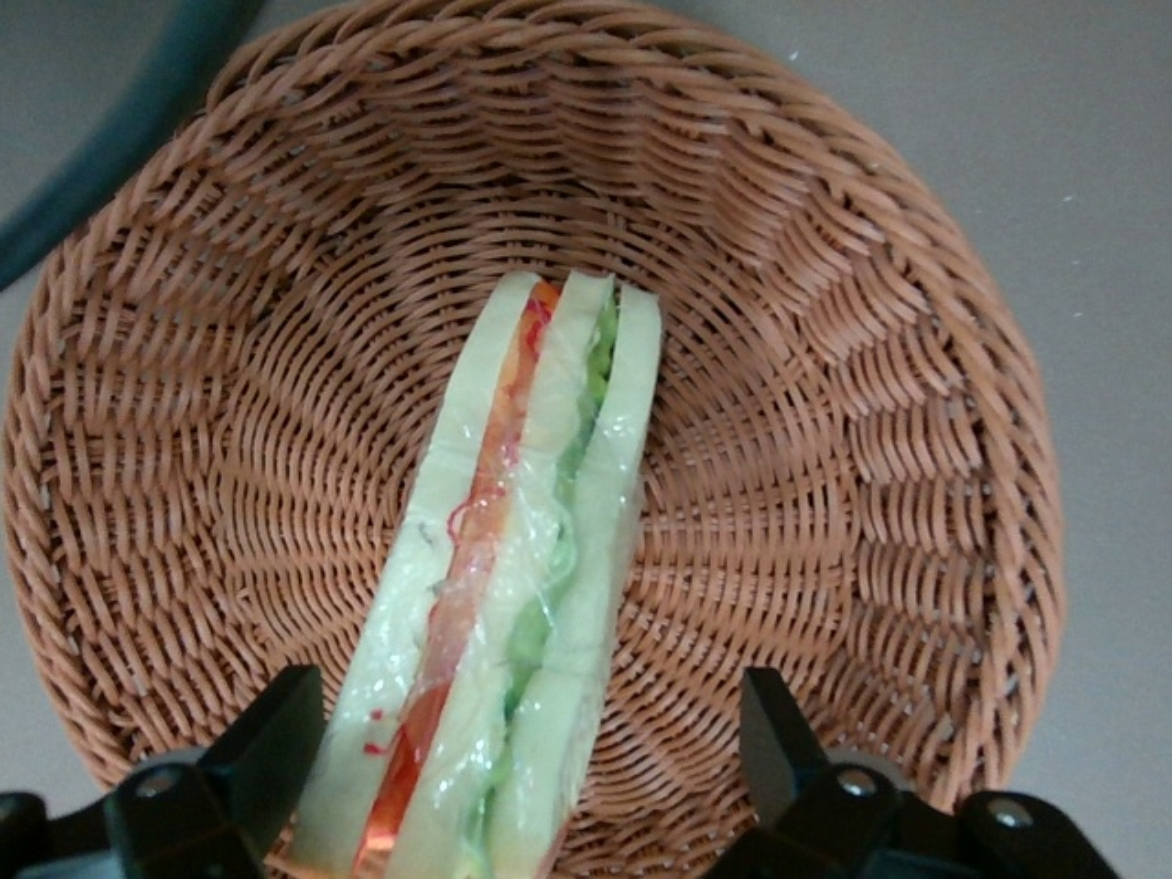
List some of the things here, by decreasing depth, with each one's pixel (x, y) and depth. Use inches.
- brown wicker basket: [226, 387], 9.4 in
- wrapped sandwich: [462, 729], 5.3 in

